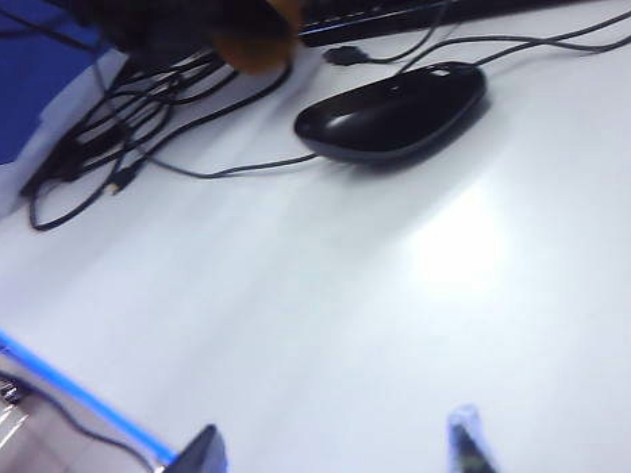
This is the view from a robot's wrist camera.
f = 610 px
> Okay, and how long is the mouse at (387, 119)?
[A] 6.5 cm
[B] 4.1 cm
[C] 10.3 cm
[C]
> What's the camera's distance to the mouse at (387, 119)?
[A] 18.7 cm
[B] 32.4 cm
[B]
